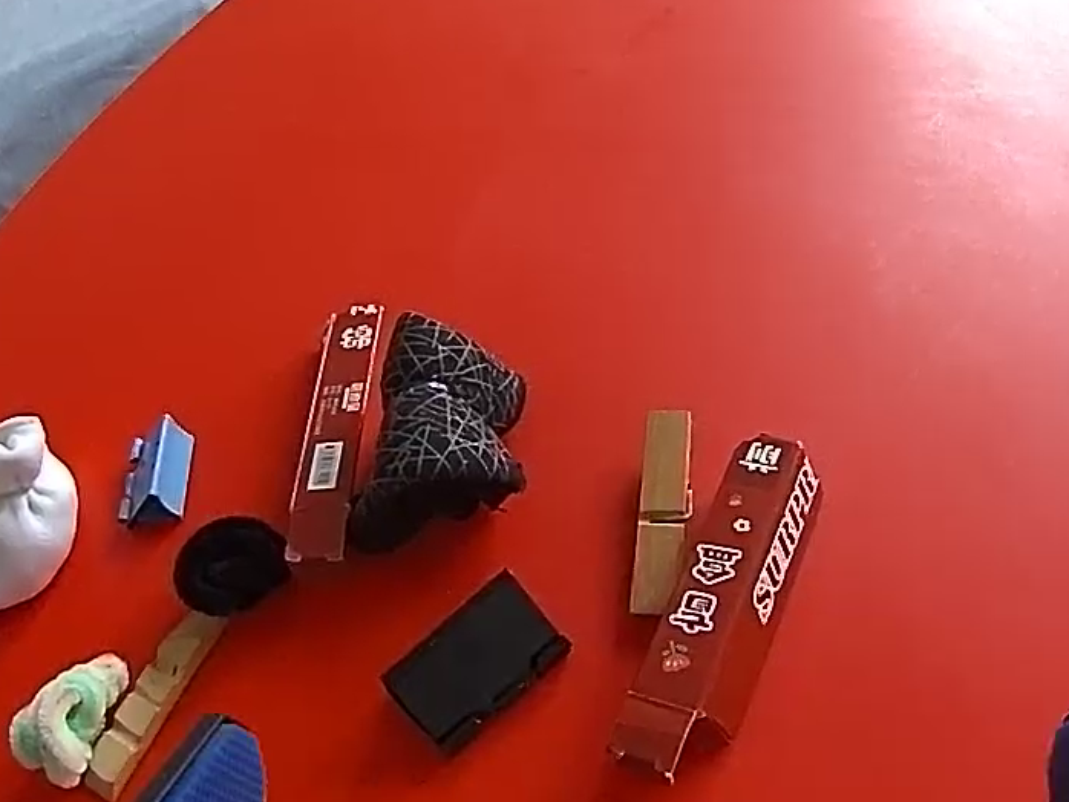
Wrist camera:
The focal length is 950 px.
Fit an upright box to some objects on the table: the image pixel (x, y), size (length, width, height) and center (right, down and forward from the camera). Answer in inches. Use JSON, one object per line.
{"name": "black rectangular box", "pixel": [495, 646], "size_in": [1.6, 0.8, 0.6], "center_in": [-0.5, 2.5, 8.5]}

